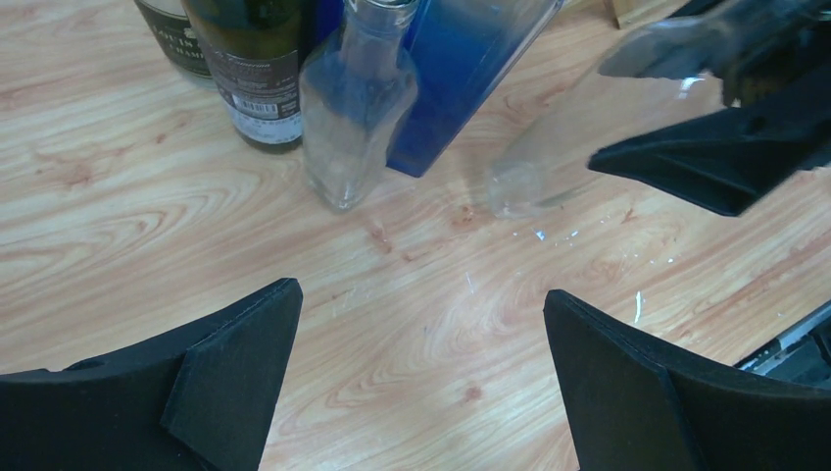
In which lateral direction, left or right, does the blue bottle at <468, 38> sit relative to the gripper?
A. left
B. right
B. right
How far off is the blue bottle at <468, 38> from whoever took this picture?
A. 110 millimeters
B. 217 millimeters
B. 217 millimeters
